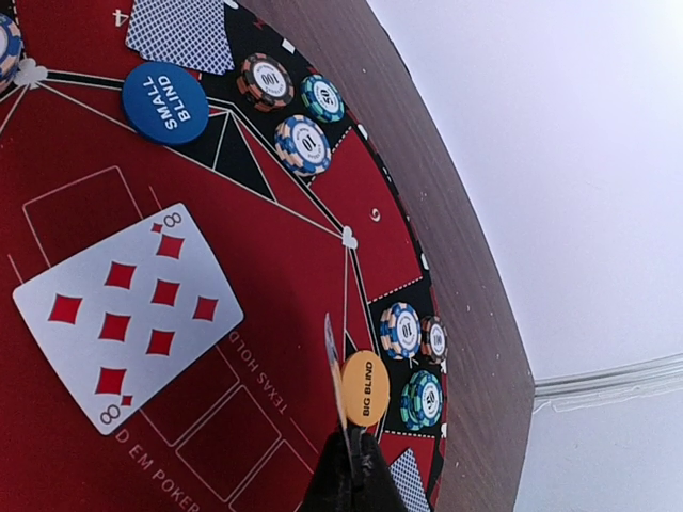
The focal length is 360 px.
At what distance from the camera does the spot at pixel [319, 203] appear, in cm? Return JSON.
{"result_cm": 22.8}
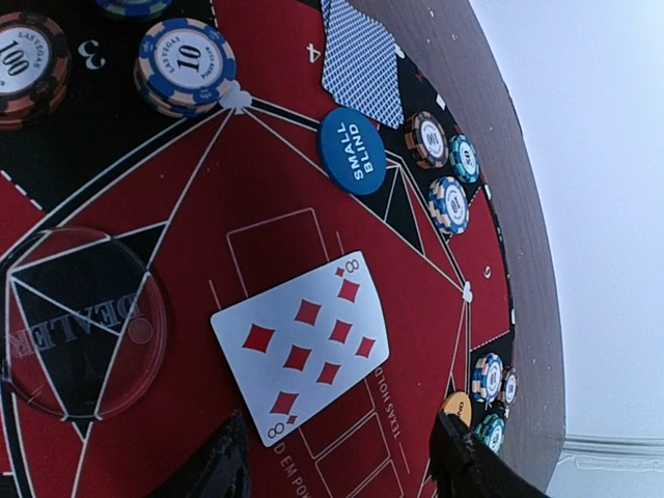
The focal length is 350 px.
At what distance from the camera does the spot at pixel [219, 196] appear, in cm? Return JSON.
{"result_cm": 13.0}
